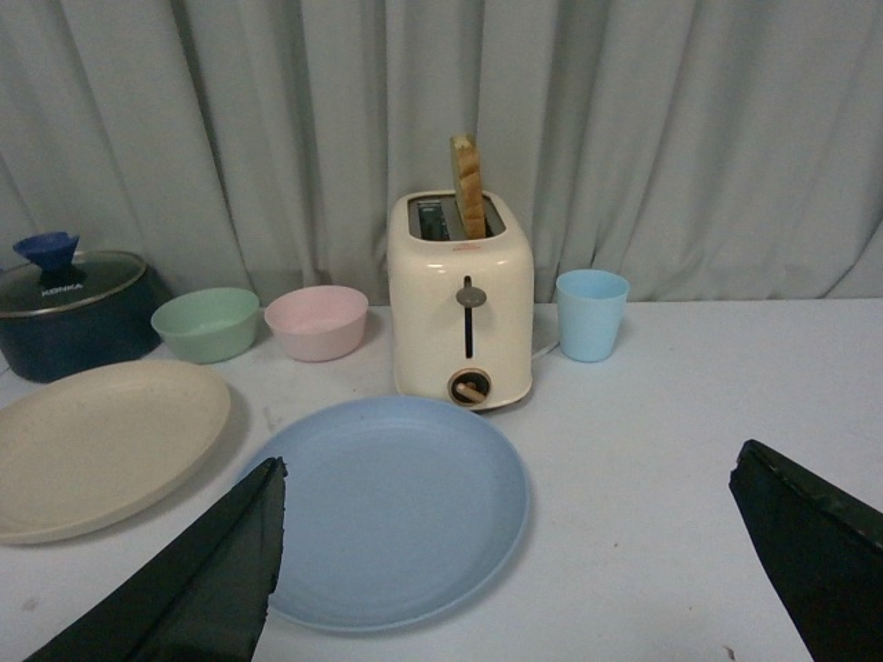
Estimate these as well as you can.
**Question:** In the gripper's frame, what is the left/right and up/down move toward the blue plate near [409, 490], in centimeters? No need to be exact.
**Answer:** left: 4 cm, down: 26 cm

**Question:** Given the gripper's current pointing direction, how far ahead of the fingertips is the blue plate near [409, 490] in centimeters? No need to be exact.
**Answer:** 24 cm

